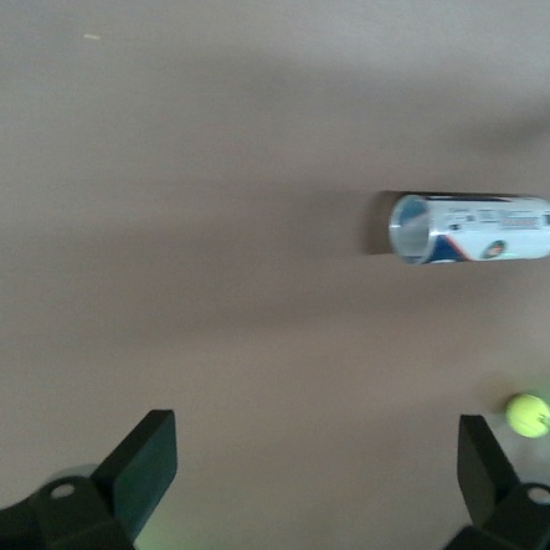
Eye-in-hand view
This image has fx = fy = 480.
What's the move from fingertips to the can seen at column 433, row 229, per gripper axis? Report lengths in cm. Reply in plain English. Shift 9.5 centimeters right, 6.5 centimeters up and 32.3 centimeters forward.
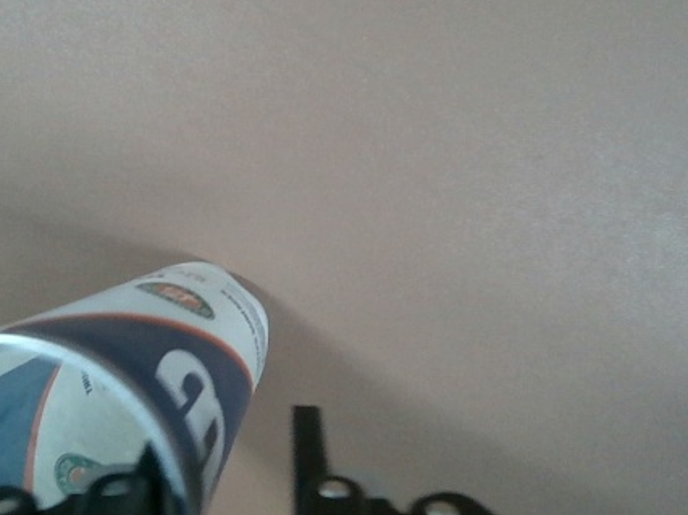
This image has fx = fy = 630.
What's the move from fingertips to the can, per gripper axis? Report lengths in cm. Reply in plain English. Shift 6.5 centimeters left, 0.3 centimeters up and 3.7 centimeters forward.
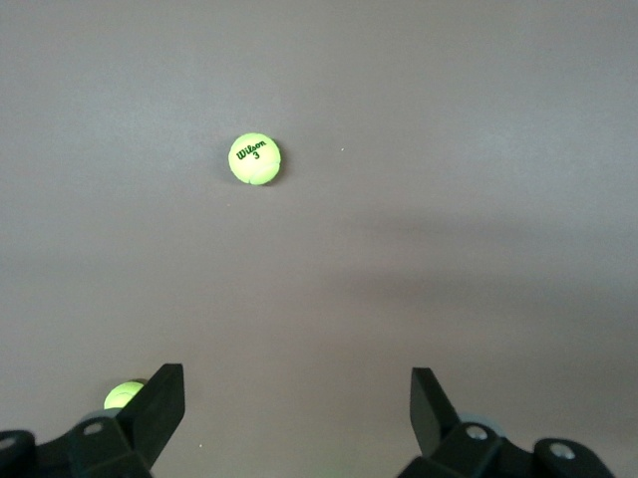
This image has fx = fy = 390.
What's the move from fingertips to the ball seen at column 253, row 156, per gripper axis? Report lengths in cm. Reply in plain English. Shift 7.8 centimeters left, 14.3 centimeters up and 34.5 centimeters forward.
